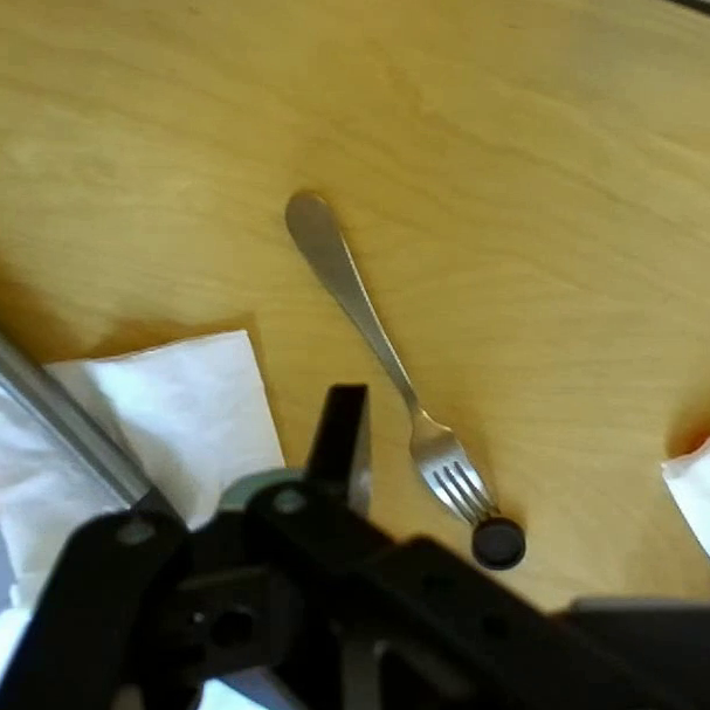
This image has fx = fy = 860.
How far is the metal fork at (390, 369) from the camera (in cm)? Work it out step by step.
True size ≈ 20.9 cm
Edges: (293, 195), (477, 524)
Size in the image = sqrt((477 - 293)^2 + (524 - 195)^2) = 377 px
Distance = focal length * true size / size in the image = 860 * 20.9 / 377 = 47.7 cm
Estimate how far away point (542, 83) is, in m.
0.415
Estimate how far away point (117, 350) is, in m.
0.462
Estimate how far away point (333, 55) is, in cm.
41.4
